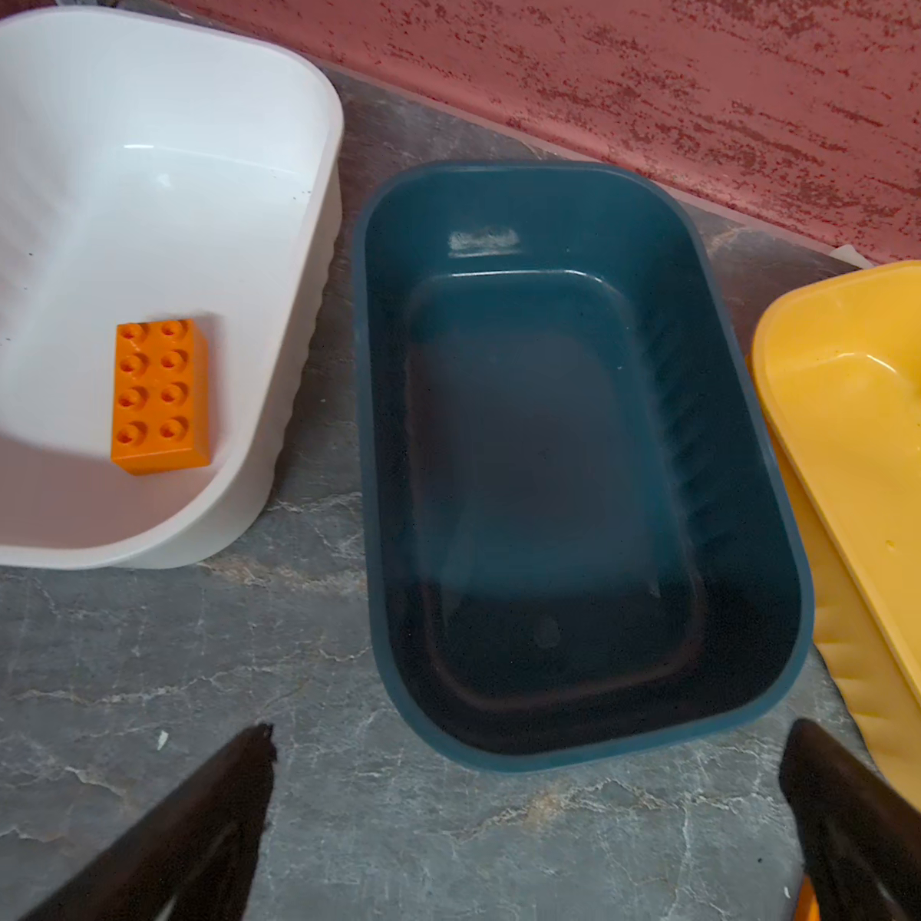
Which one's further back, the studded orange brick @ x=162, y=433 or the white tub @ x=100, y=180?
The white tub

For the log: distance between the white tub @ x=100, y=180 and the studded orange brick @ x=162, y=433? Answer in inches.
6.5 in

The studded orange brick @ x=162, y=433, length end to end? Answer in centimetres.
6.6 cm

